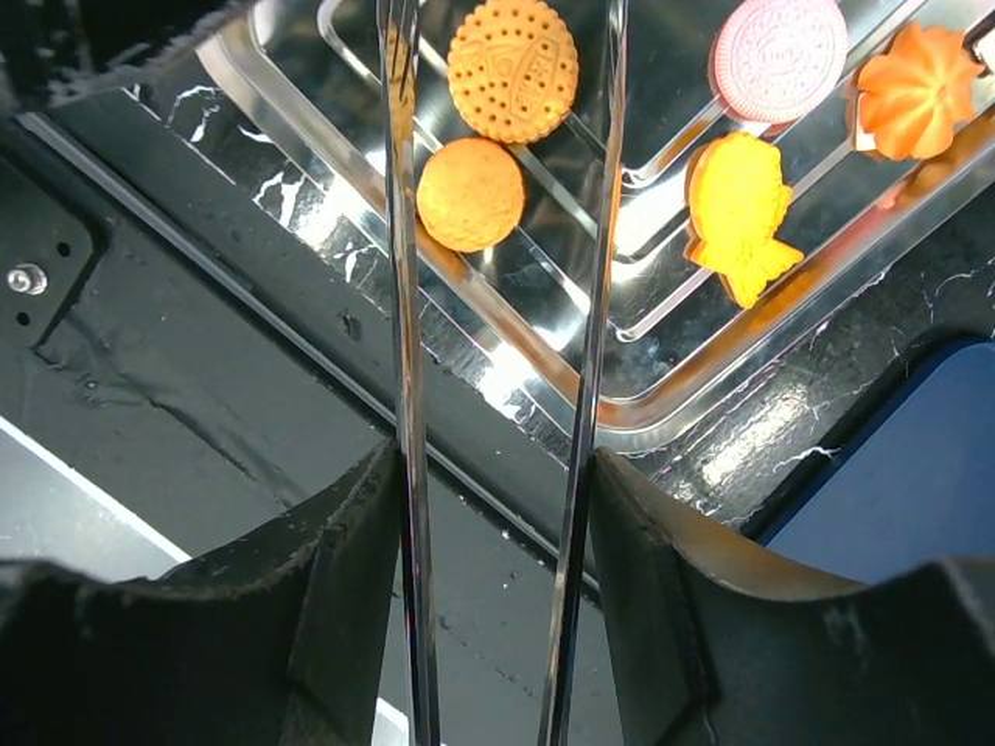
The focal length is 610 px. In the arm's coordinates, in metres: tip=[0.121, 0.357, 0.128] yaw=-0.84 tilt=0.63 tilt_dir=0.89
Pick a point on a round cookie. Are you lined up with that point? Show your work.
Round cookie: pixel (513, 53)
Where the gripper would land if lowered vertically: (529, 362)
Error right in the image ~ -0.003 m
Error up in the image ~ 0.115 m
Image right, in the arm's axes = (cos(yaw), sin(yaw)) = (cos(-0.84), sin(-0.84)) = (0.667, -0.745)
Image up, in the arm's axes = (-sin(yaw), cos(yaw)) = (0.745, 0.667)
Move = error right * image right + error up * image up = -0.003 * (0.667, -0.745) + 0.115 * (0.745, 0.667) = (0.084, 0.079) m
Goal = tip + move = (0.121, 0.357) + (0.084, 0.079) = (0.205, 0.436) m
Length of the move = sqrt(0.084**2 + 0.079**2) = 0.115 m
Lined up (within 0.02 m)? 0.115 >= 0.02, so no
